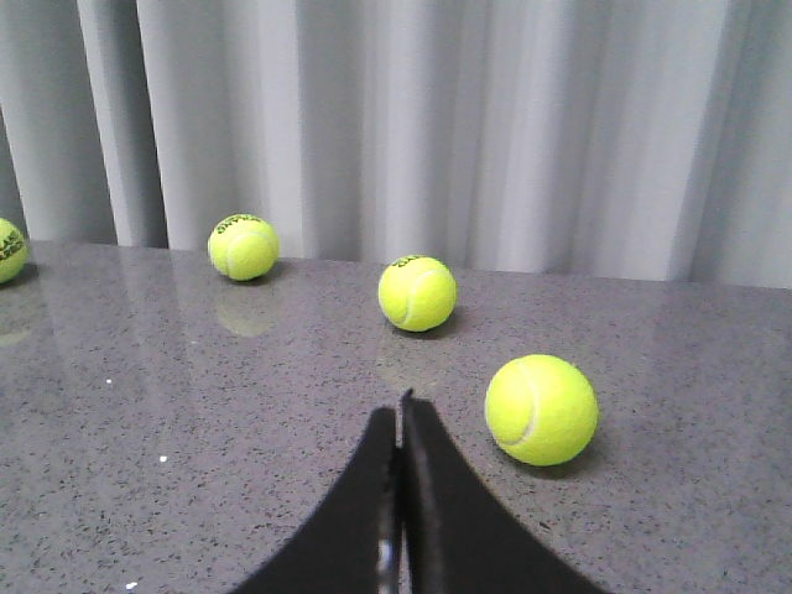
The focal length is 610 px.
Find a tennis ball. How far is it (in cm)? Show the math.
Location: (540, 405)
Opposite edges: (488, 392), (595, 427)
Size in pixels = sqrt((595 - 488)^2 + (427 - 392)^2) = 113 px
Real size: about 6.5 cm
Depth = focal length * real size / size in pixels = 610 * 6.5 / 113 = 35.1 cm
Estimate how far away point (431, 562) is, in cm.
7.0
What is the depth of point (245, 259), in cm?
59.6
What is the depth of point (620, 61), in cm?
60.2
